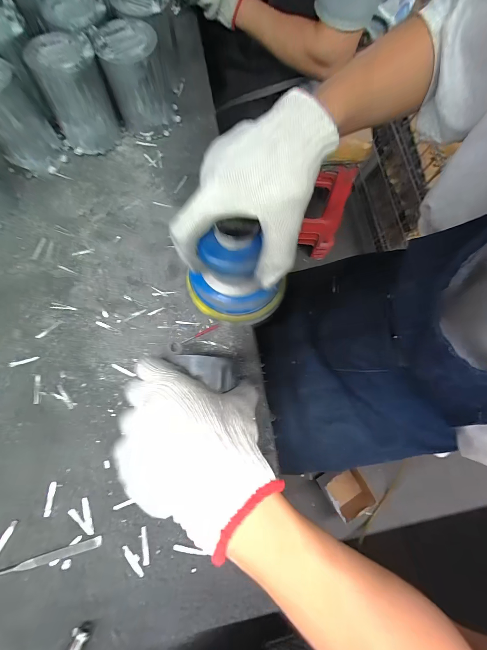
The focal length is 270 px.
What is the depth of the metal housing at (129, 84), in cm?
42.9
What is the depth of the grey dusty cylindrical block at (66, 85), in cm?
41.8
